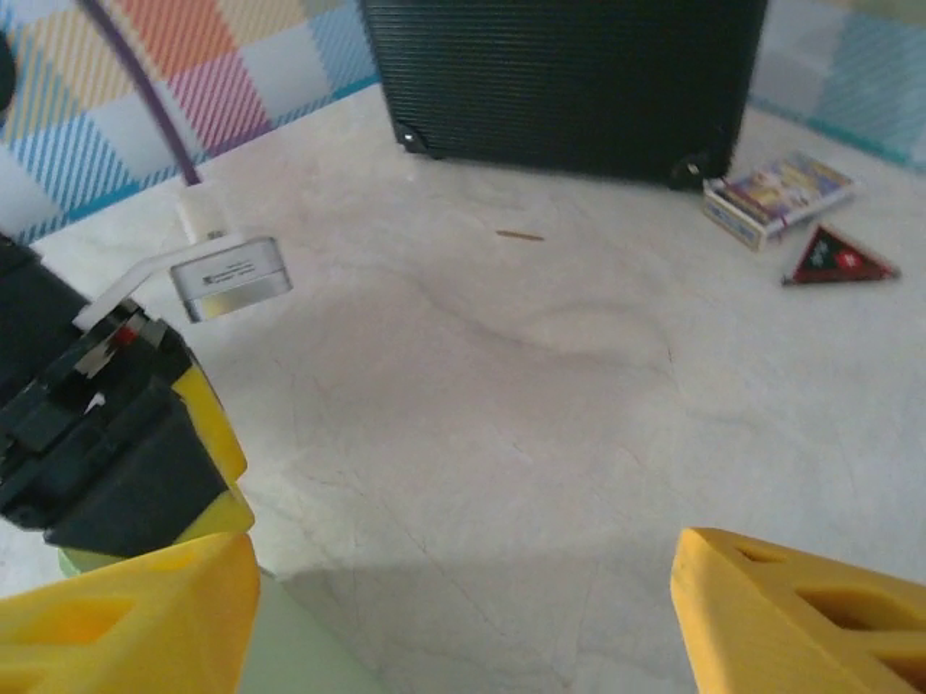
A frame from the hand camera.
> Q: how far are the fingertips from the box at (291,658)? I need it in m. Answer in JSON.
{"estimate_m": 0.246}
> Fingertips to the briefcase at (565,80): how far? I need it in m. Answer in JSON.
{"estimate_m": 0.408}
